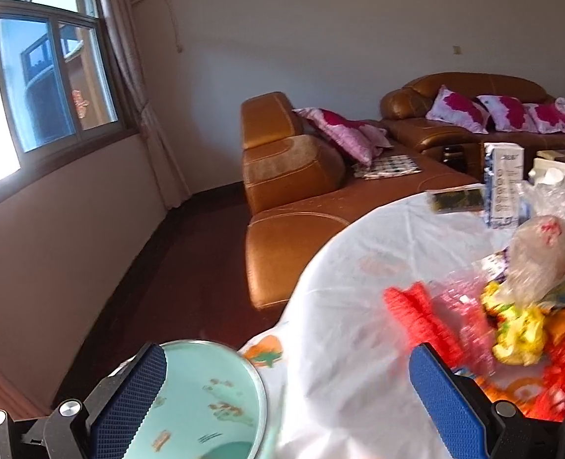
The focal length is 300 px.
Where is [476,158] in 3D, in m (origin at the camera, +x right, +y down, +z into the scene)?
(1.318, -0.518, 1.746)

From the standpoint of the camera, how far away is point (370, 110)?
2573mm

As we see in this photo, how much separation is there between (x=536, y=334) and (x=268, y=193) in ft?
3.797

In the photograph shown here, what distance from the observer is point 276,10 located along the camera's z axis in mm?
2173

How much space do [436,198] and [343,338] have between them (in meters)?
0.329

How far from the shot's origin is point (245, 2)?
2122 mm

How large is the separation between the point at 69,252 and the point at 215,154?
168.9cm

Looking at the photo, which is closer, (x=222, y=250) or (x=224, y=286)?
(x=224, y=286)

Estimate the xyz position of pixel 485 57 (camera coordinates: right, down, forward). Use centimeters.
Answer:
(208.9, -187.9, 229.0)

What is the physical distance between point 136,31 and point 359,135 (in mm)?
2252

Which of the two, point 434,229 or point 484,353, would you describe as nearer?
point 484,353

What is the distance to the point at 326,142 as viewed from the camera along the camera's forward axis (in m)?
1.526

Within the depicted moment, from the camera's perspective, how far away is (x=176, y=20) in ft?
6.994

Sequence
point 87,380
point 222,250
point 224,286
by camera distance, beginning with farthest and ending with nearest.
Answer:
point 222,250
point 224,286
point 87,380

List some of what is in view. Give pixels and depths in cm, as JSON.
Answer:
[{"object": "pale green waste bin", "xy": [198, 435], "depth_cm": 38.4}, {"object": "yellow crumpled wrapper", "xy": [518, 332], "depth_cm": 16.4}, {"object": "round counter", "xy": [366, 322], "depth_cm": 28.9}]

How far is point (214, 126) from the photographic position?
2565 millimetres

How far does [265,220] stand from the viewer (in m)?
1.129

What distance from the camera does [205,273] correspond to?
172.7 centimetres
